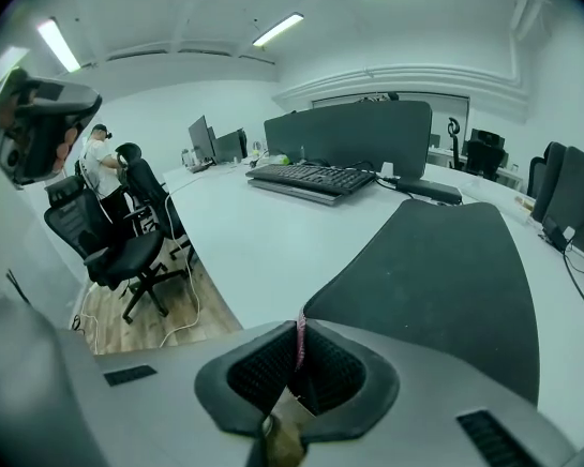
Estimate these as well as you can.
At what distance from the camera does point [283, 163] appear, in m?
0.668m
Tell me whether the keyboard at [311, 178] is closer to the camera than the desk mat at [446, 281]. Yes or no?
no
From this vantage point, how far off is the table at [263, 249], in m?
0.244m
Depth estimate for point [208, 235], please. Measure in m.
0.305m
